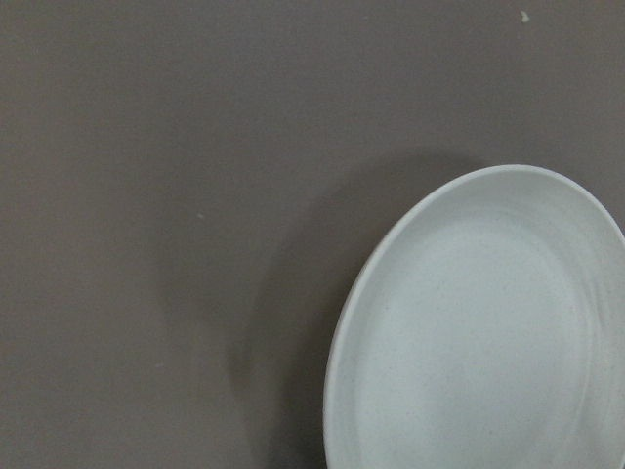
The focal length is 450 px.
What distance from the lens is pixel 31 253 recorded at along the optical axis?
0.151 metres

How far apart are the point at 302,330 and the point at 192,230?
0.063 metres

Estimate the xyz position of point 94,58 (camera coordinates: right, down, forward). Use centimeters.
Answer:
(-7.6, -6.2, 15.7)

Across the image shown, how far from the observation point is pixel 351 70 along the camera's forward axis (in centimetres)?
19.9

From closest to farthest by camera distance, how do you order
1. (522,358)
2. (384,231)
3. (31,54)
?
(31,54)
(384,231)
(522,358)

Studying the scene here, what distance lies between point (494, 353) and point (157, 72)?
8.20 inches

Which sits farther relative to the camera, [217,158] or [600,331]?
[600,331]

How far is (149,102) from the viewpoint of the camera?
0.165m

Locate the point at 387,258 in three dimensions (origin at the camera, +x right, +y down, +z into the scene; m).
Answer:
(0.033, 0.010, 0.204)

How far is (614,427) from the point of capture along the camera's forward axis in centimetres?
26.4

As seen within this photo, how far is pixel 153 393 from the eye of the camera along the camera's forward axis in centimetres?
16.9

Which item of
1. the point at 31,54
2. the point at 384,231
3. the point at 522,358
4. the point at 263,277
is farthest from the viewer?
the point at 522,358

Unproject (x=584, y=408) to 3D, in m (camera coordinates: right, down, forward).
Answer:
(0.159, 0.101, 0.265)

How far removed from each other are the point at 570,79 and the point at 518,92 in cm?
4.3

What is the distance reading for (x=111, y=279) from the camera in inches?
6.38

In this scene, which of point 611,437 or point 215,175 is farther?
point 611,437

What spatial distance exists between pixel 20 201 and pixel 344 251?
0.123 meters

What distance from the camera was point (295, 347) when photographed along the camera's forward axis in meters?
0.193

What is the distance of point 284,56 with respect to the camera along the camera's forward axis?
186mm

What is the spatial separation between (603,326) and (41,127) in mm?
299

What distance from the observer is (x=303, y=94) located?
19.0cm

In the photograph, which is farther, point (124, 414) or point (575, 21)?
point (575, 21)

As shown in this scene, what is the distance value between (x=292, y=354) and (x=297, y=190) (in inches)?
2.73
